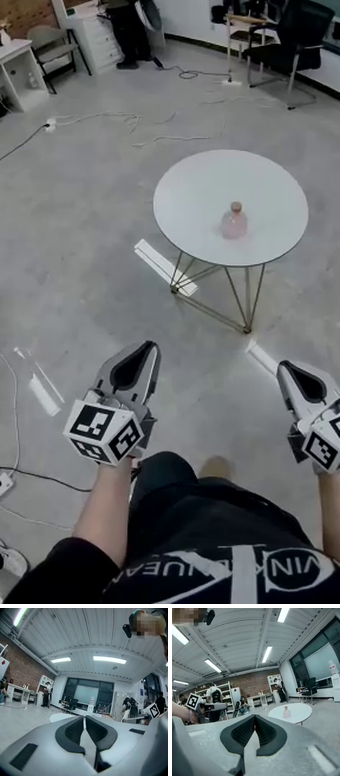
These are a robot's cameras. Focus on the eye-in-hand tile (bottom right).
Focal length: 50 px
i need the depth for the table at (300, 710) 46.7 centimetres.
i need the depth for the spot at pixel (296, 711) 49.8 centimetres.
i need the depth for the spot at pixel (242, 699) 272.1 centimetres.
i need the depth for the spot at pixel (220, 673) 302.6 centimetres.
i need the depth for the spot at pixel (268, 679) 370.1 centimetres.
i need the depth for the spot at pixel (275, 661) 353.3 centimetres.
